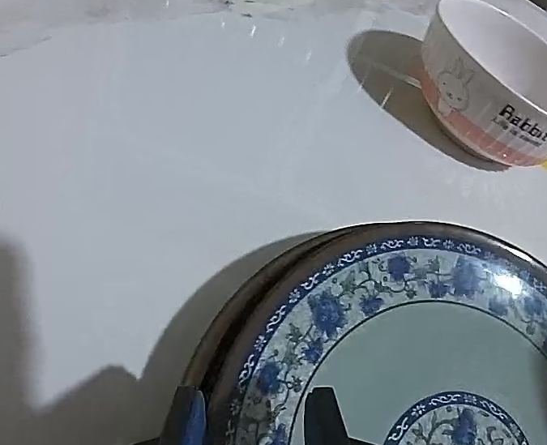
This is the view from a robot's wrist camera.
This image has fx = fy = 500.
The depth of point (x=377, y=15) is 35 centimeters.
The straight-line distance between point (x=438, y=353) and point (x=38, y=432) is 14 centimeters.
Seen from the camera, of point (x=351, y=27) and point (x=499, y=336) the further one is point (x=351, y=27).
